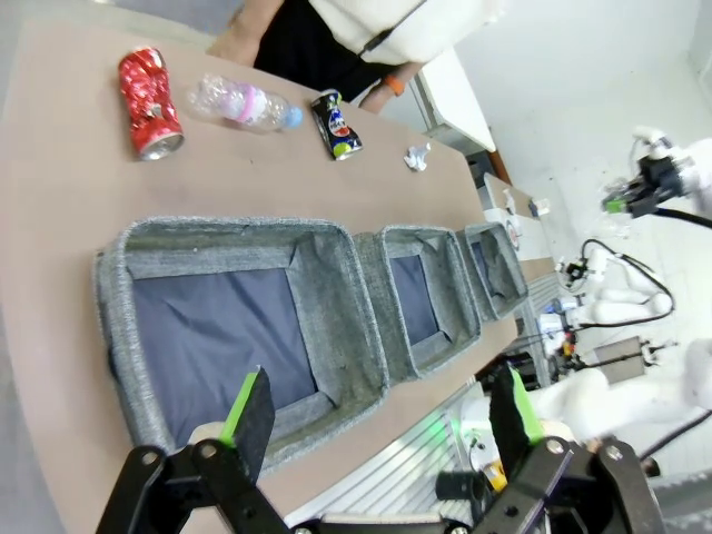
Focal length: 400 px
how far is it pixel (26, 171) to pixel (402, 399)
I need it in cm. Return JSON.
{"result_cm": 59.5}
pixel (510, 81) or pixel (652, 142) nearer to camera
Return JSON.
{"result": "pixel (652, 142)"}
Guess how far pixel (689, 127) is from the lens. I need it in cm. Return JSON.
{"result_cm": 259.4}
How much extra depth does pixel (287, 324) have over pixel (26, 171)? I need it in cm. Return JSON.
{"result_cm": 20.7}
